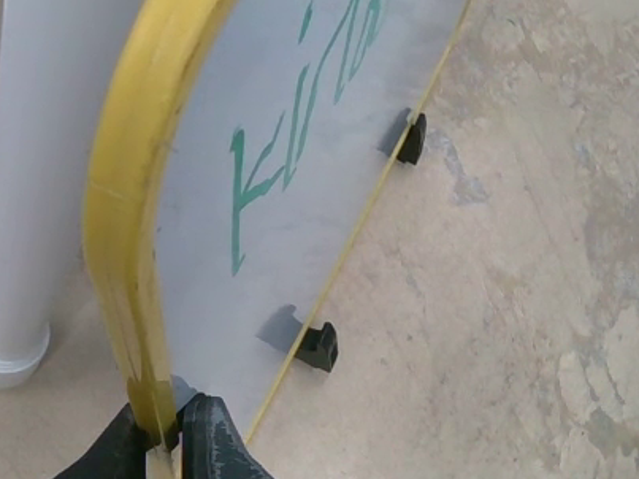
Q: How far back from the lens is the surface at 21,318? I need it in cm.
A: 22.0 cm
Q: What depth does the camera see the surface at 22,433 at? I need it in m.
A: 0.280 m
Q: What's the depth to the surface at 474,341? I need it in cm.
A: 41.9 cm
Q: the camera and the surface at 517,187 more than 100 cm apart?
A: no
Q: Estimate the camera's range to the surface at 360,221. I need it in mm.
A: 395 mm
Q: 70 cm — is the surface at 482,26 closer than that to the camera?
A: yes
